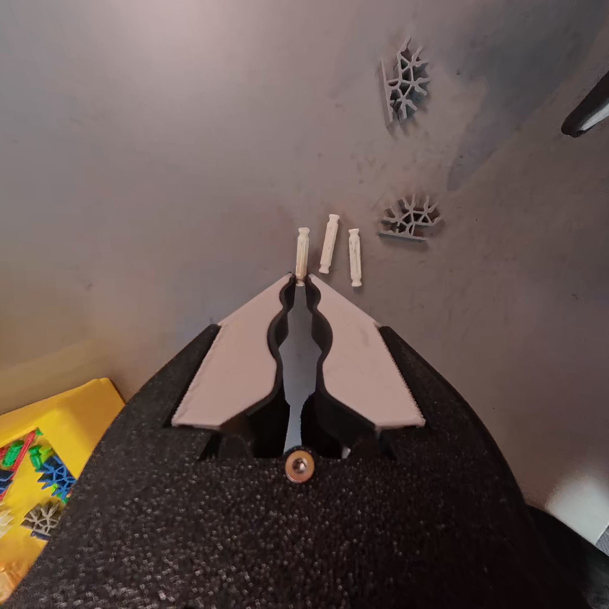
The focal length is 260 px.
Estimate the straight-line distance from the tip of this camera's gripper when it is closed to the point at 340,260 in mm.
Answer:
25

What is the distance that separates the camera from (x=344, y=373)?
7.8cm

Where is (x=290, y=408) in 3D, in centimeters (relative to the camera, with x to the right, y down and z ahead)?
(-1.0, 7.2, 17.6)

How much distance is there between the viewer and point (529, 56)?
0.430 ft

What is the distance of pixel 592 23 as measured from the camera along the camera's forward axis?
0.128 meters

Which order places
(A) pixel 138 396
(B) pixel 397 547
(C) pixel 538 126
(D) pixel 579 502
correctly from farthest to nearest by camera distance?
(D) pixel 579 502 > (C) pixel 538 126 > (A) pixel 138 396 > (B) pixel 397 547

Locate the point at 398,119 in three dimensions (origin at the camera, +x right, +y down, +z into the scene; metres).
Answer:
(0.050, -0.099, 0.137)

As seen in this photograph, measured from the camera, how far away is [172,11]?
12.4 cm

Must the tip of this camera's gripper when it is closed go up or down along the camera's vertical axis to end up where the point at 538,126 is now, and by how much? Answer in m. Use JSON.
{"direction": "up", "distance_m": 0.083}

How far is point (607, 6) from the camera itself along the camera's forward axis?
0.126 m

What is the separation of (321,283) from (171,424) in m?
0.085

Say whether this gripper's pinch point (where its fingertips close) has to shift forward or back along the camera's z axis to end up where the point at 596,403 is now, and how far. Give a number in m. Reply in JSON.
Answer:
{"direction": "forward", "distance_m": 0.028}

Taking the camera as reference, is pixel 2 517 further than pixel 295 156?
Yes

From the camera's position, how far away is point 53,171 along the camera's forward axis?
13.9 cm

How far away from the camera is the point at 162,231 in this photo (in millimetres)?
148

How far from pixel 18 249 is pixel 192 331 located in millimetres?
107

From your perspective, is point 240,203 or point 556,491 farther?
point 556,491

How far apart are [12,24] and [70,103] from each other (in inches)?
1.50

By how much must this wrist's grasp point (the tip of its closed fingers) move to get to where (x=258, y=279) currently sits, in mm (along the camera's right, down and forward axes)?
(-28, -1, 4)

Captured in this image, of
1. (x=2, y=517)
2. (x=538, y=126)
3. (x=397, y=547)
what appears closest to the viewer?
(x=397, y=547)

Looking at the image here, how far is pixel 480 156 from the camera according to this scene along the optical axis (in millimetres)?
142

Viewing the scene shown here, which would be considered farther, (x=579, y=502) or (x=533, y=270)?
(x=579, y=502)

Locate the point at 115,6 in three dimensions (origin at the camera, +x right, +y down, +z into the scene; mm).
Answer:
(-91, -143, 123)

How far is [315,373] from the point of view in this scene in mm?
172

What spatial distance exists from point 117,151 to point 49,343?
12.5 centimetres

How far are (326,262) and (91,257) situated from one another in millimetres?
138

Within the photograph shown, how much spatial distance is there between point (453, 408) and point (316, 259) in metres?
0.107
